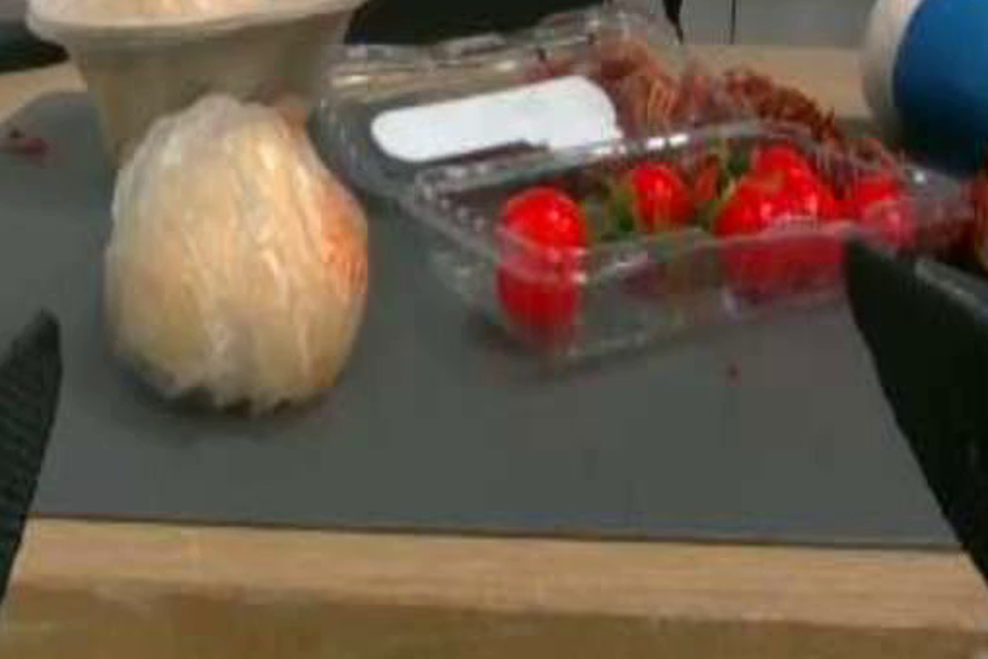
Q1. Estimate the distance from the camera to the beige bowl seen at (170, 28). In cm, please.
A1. 38.5

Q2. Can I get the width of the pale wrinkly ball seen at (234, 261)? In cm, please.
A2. 7.3

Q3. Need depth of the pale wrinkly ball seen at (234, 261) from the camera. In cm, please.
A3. 25.3

